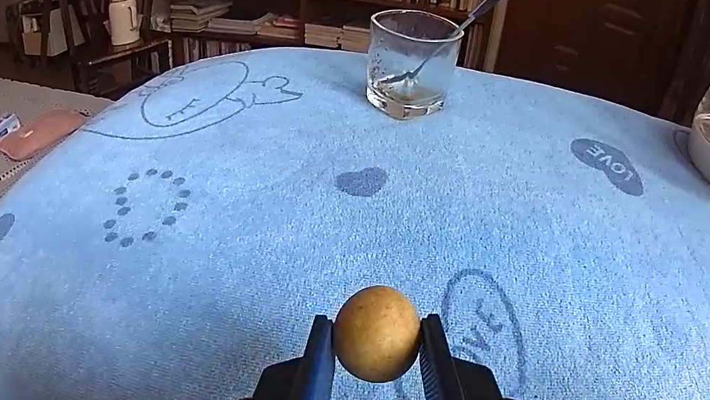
- the small tan round fruit at x=376, y=343 width across: 0.023 meters
- camera depth of the small tan round fruit at x=376, y=343: 0.110 meters
